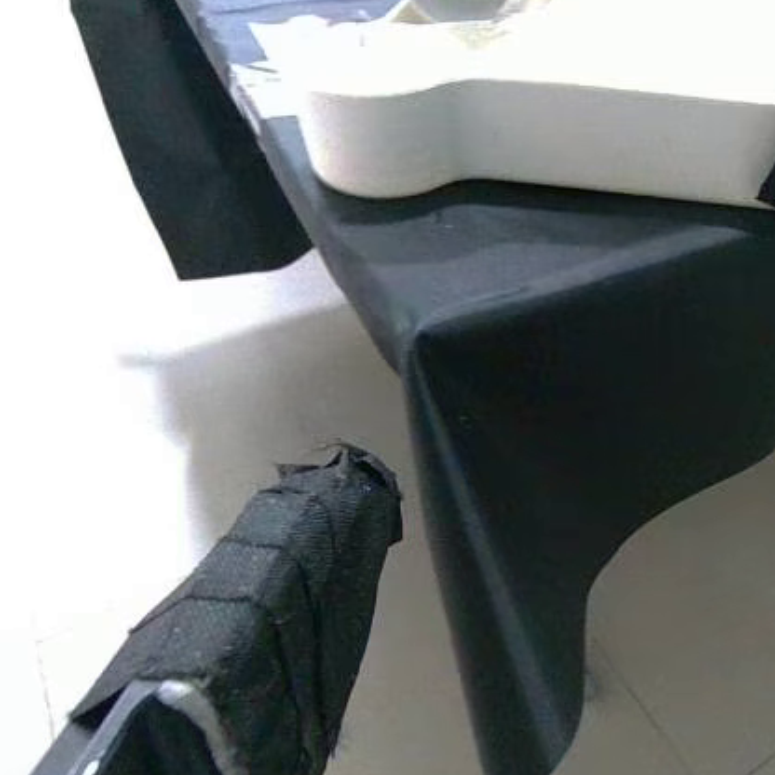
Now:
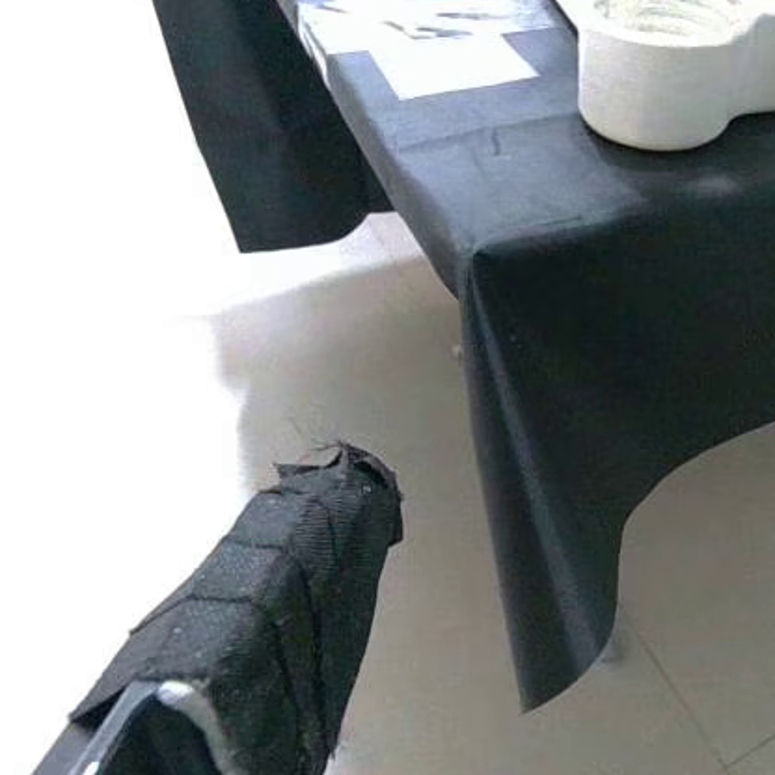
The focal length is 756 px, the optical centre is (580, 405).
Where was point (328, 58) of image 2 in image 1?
[262, 123]
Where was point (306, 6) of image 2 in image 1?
[238, 67]
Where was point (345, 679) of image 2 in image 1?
on the gripper
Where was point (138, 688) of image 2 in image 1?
on the gripper
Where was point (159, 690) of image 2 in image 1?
on the gripper
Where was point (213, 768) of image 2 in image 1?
on the gripper
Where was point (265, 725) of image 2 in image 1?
on the gripper
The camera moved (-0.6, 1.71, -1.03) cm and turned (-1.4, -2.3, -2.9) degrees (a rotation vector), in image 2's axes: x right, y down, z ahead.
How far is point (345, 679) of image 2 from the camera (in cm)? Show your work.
Match in image 1: it moves with the camera, so can't triangulate
Depth ≈ 8.4 cm
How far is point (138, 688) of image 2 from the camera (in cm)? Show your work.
Match in image 1: it moves with the camera, so can't triangulate
Depth ≈ 5.8 cm
